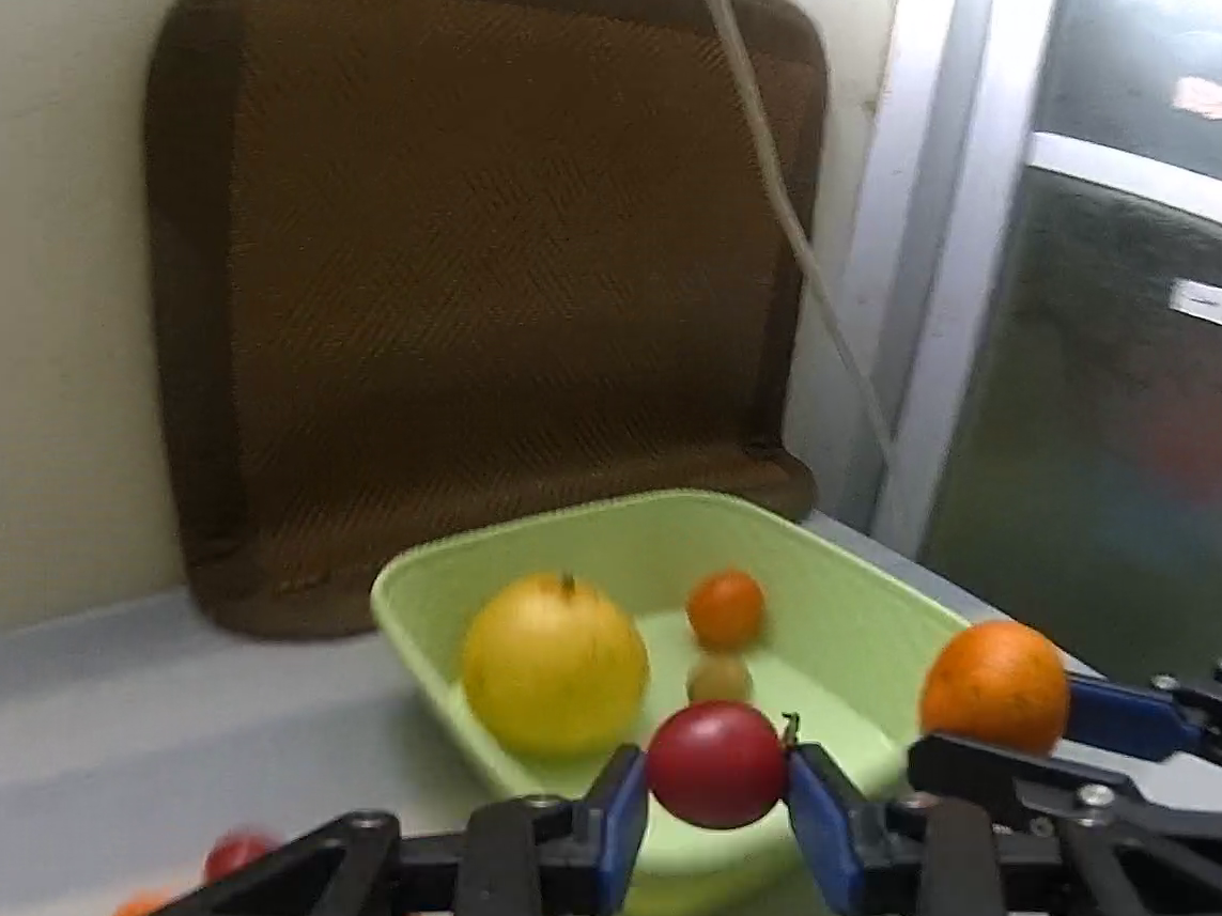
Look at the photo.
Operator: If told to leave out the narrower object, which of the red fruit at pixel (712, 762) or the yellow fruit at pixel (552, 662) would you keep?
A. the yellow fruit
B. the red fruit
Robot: A.
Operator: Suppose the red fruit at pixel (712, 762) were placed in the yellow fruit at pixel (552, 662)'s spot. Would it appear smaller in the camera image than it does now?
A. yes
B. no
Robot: A.
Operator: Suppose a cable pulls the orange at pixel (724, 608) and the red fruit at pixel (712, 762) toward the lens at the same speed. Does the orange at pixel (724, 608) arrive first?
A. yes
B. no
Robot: B.
